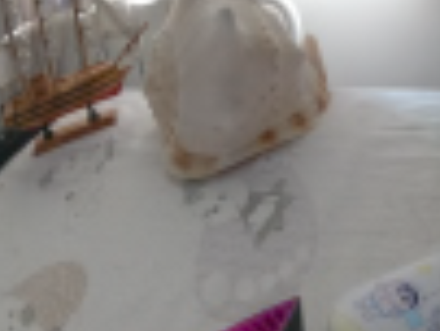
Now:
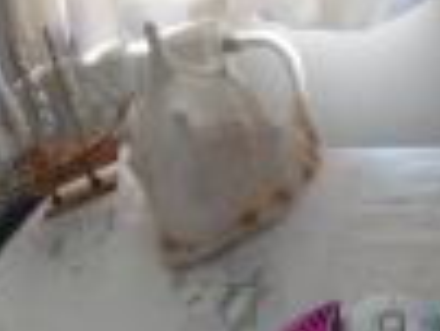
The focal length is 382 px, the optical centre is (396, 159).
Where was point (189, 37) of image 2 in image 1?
out of view
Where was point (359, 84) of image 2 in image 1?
[352, 48]
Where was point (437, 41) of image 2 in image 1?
[430, 9]
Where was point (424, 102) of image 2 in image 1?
[413, 67]
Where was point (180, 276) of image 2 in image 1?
[194, 191]
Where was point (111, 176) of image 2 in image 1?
[109, 111]
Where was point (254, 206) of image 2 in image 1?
[274, 125]
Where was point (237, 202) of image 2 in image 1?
[260, 116]
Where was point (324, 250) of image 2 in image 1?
[346, 164]
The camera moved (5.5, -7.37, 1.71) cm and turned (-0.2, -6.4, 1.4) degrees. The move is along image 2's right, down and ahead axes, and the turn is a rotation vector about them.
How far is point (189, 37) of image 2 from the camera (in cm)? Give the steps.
Same point in image 1: out of view, so can't triangulate
Estimated depth ≈ 53.5 cm
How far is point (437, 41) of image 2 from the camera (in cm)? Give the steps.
Same point in image 1: (430, 9)
Lens distortion: too large to triangulate
Estimated depth ≈ 60.5 cm
